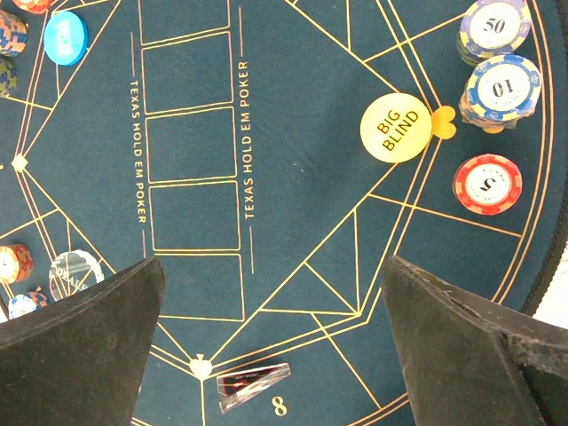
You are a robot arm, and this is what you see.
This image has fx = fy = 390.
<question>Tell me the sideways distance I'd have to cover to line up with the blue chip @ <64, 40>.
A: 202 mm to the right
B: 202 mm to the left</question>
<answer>B: 202 mm to the left</answer>
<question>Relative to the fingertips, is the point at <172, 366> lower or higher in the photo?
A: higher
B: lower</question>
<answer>B: lower</answer>
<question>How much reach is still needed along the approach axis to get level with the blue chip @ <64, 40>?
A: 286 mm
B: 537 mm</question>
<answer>A: 286 mm</answer>
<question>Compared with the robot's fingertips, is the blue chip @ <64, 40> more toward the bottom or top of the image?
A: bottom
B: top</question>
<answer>B: top</answer>
